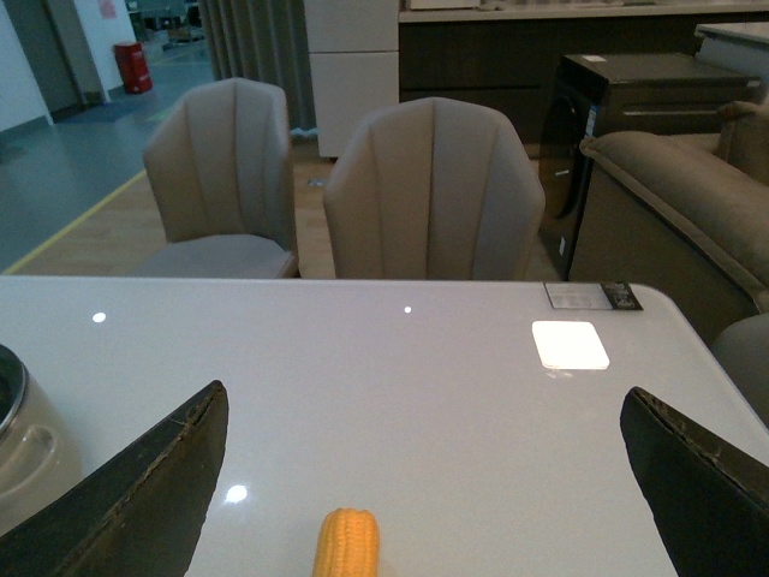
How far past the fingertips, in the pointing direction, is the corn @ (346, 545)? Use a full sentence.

The gripper's remaining advance to be level with the corn @ (346, 545) is 137 mm.

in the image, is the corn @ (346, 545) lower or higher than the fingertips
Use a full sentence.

The corn @ (346, 545) is lower in the image.

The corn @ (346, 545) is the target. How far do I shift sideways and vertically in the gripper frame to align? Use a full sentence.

The sideways and vertical offset from the gripper's axis to the corn @ (346, 545) is 37 mm left and 269 mm down.

